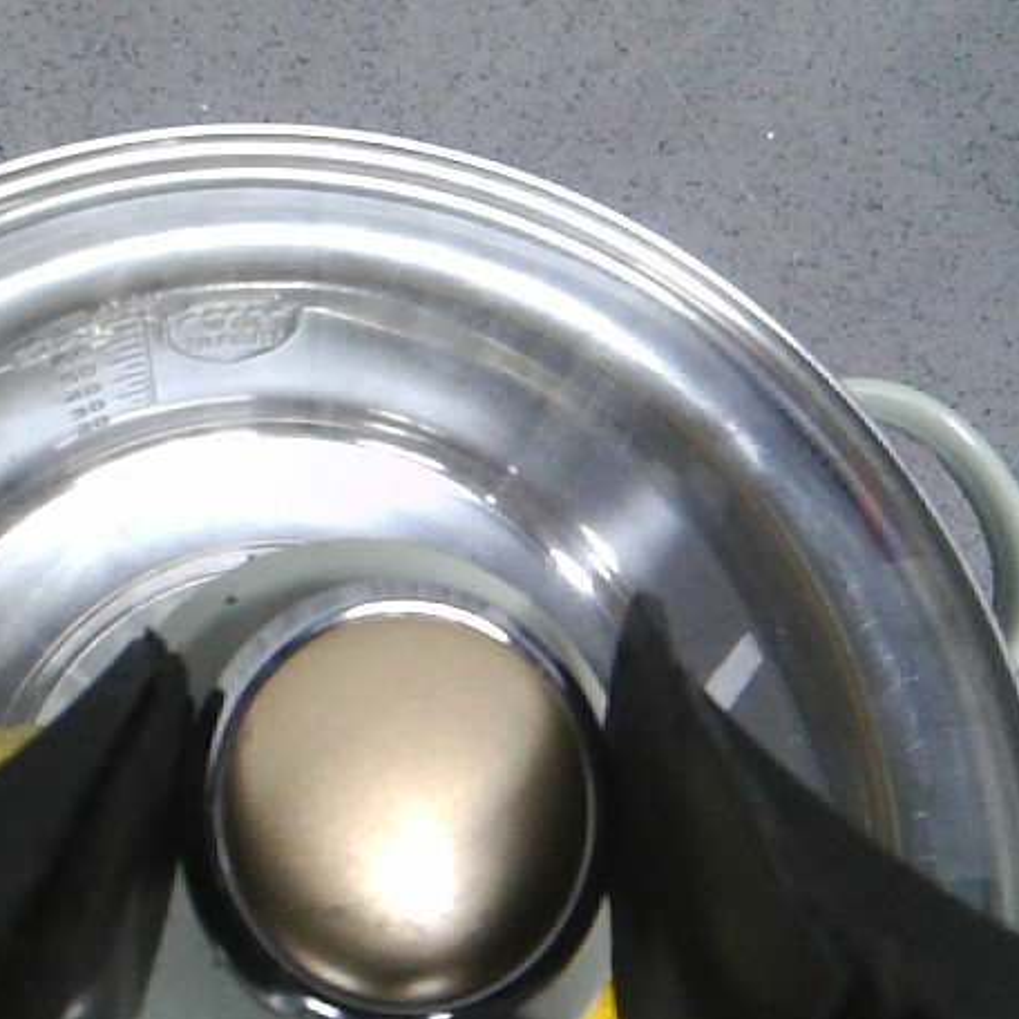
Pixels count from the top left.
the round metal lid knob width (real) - 37 mm.
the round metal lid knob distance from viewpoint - 104 mm.
